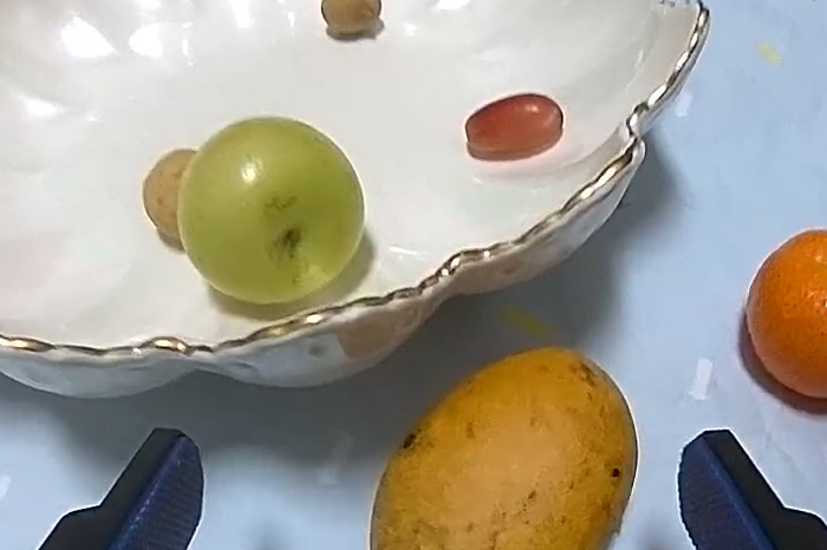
**Question:** Planning a pinch grasp: is the green apple narrower than the 3 cm finger gap?
A. Yes B. No
**Answer:** B

**Question:** Between the white scalloped bowl and the green apple, which is further from where the shot was taken?
A. the white scalloped bowl B. the green apple
**Answer:** A

**Question:** how far between the green apple @ <266, 196> and the white scalloped bowl @ <161, 10>
A. 17.5 cm B. 26.2 cm C. 11.7 cm D. 7.9 cm
**Answer:** A

